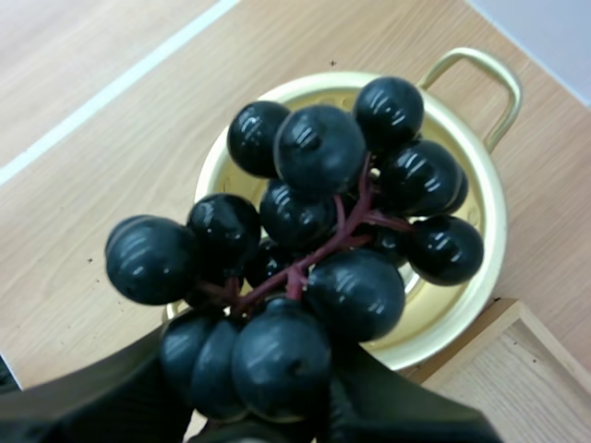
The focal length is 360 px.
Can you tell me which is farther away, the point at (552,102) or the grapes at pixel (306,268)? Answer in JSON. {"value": "point at (552,102)"}
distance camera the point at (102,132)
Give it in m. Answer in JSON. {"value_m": 0.29}
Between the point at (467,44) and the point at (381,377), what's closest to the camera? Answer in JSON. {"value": "point at (381,377)"}
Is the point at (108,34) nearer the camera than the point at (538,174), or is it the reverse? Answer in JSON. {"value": "point at (538,174)"}
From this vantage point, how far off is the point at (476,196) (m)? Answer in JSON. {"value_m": 0.19}
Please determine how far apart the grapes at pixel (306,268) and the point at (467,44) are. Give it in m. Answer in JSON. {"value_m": 0.27}
